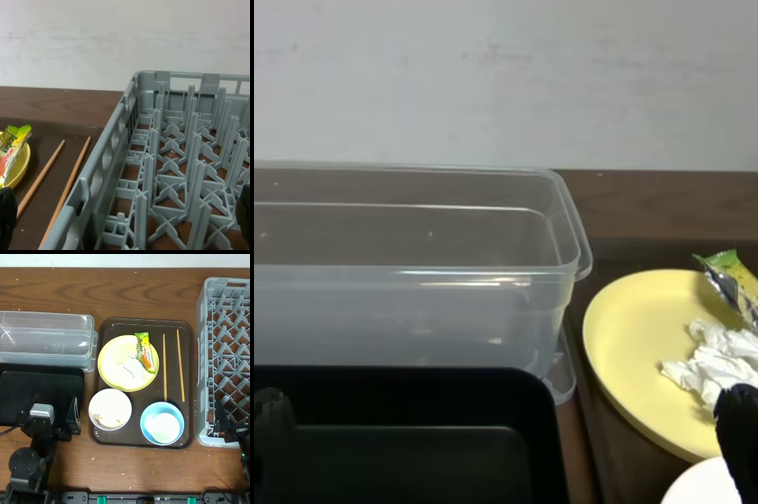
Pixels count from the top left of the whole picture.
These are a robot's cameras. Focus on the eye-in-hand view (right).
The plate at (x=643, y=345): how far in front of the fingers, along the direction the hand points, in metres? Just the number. 0.200
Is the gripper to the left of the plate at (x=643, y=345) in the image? Yes.
